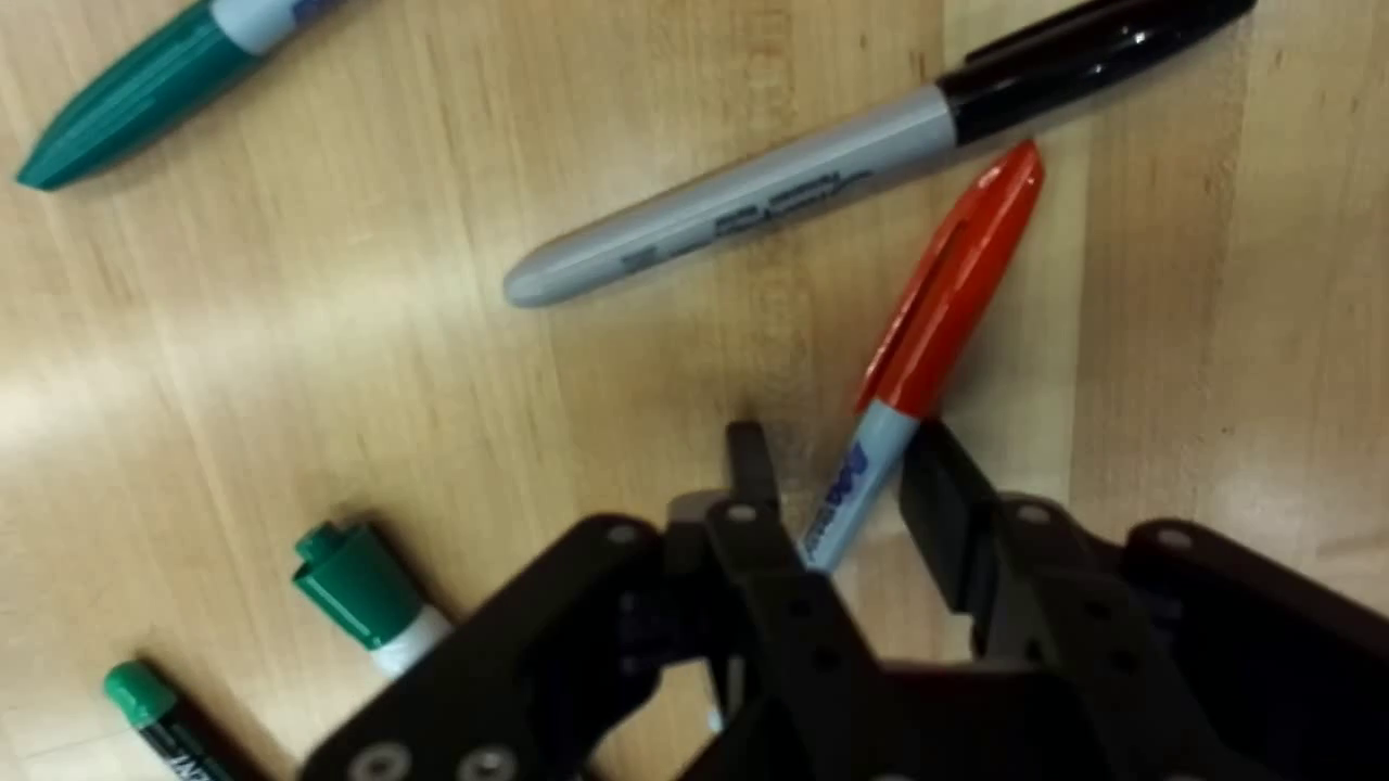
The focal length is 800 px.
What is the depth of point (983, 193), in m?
0.14
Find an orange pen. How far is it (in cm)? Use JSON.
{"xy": [916, 374], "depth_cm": 15.1}
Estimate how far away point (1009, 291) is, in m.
0.15
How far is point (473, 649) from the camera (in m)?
0.09
